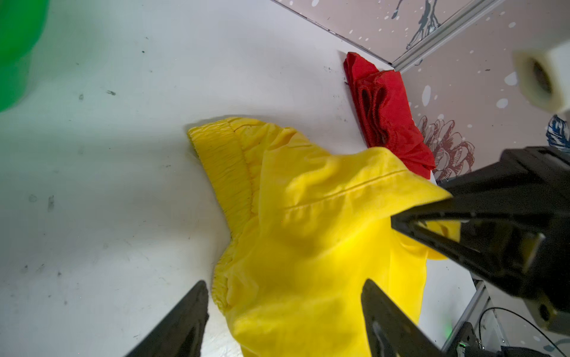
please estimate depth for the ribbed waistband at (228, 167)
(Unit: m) 0.231 m
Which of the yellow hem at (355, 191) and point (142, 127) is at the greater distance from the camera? Point (142, 127)
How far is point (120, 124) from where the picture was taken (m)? 0.202 m
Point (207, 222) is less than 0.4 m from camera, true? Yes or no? Yes
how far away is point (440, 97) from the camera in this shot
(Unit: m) 0.677 m
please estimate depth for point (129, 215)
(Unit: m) 0.185 m
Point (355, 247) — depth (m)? 0.125 m
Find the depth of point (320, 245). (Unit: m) 0.111 m
